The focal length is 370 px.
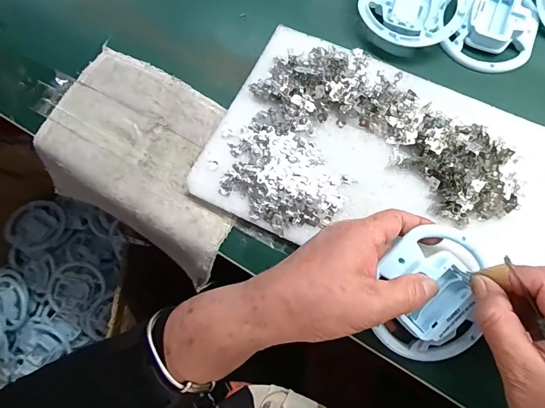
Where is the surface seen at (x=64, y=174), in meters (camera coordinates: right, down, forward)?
(-0.197, -0.030, 0.376)

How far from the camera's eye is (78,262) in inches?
31.32

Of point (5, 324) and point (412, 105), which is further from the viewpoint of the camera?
point (5, 324)

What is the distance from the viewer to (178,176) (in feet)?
1.096

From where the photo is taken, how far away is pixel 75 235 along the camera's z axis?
852 mm

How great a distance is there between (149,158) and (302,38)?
18.2 centimetres

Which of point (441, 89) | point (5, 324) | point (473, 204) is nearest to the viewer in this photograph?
point (473, 204)

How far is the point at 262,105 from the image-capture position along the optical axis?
33.3cm

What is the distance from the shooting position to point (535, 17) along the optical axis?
33.3cm

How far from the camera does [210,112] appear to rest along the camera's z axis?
347 mm

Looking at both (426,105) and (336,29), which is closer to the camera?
(426,105)

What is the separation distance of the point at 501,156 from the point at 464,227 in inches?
2.80

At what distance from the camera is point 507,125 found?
1.015 ft

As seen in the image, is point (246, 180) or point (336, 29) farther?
point (336, 29)

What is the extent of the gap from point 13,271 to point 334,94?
855mm

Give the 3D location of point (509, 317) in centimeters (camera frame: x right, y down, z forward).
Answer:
(14.7, 7.0, 21.9)

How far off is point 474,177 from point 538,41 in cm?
18.1

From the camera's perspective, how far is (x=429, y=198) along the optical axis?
30.8cm

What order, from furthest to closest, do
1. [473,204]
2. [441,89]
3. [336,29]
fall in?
1. [336,29]
2. [441,89]
3. [473,204]

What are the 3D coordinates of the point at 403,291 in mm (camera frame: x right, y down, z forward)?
(86, 56, 236)

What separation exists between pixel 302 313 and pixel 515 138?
0.245 meters

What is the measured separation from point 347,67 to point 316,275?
0.652 feet

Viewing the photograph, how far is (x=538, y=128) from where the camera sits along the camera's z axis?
309 millimetres
